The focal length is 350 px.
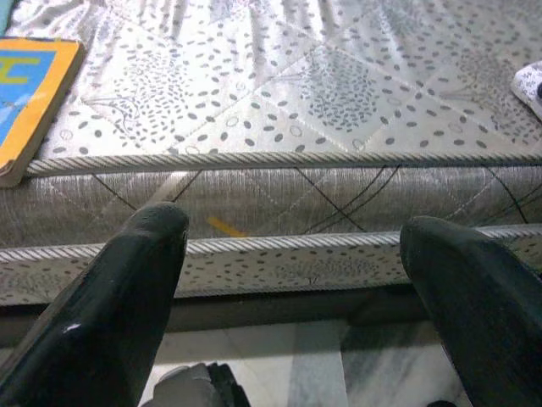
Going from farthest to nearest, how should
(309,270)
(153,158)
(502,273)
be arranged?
(309,270)
(153,158)
(502,273)

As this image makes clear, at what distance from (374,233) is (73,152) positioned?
0.236 meters

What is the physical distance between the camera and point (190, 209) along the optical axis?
0.836ft

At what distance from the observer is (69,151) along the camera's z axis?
245mm

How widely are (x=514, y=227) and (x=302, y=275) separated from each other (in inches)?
7.51

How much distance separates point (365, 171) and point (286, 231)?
75 mm

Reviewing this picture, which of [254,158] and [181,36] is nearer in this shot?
[254,158]

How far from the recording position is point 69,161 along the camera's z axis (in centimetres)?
23.9

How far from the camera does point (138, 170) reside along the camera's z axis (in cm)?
24.3

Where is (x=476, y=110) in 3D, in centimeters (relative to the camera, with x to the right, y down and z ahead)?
(16.6, -7.7, 28.2)

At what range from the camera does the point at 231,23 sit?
0.333 metres

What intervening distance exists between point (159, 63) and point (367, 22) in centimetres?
20.6

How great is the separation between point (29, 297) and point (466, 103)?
43.8 centimetres

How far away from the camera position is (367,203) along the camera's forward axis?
0.862ft

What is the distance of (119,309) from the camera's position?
0.060 metres

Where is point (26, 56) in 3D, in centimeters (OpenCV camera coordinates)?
(-21.1, -12.7, 29.4)

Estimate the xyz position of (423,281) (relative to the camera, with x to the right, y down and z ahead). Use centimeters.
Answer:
(3.9, 2.0, 9.0)

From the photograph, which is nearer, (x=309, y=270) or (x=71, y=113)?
(x=71, y=113)

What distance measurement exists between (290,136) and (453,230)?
188 mm

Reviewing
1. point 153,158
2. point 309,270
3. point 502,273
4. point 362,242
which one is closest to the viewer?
point 502,273

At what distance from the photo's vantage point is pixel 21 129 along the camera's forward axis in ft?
0.803

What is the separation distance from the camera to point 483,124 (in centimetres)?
27.4

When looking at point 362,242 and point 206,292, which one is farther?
point 206,292
